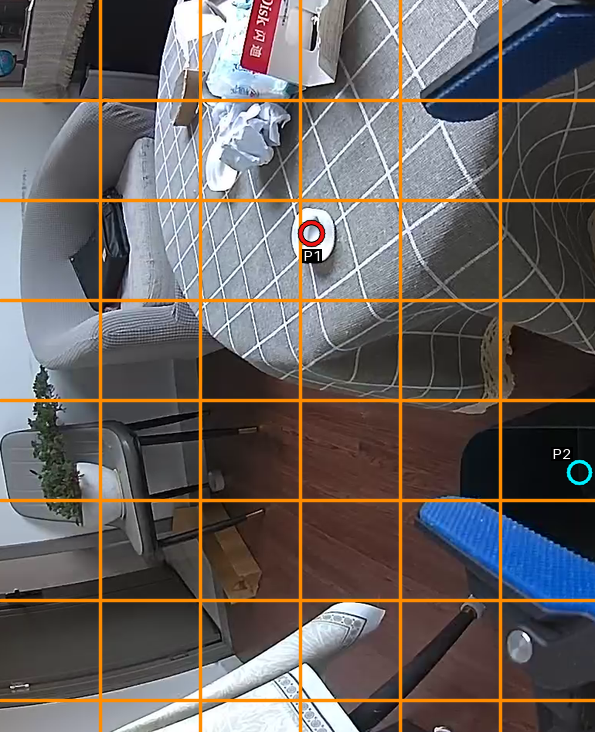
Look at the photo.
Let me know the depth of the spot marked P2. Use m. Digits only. 0.63
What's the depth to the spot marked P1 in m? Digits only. 0.27
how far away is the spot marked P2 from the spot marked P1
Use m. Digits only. 0.60
